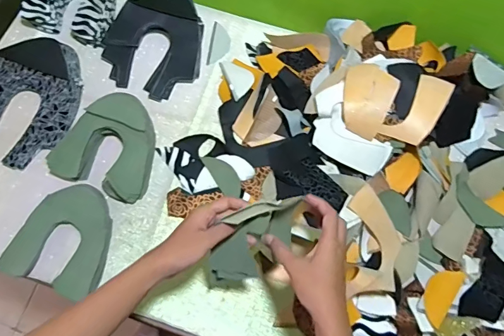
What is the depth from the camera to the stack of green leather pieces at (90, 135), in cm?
71.3
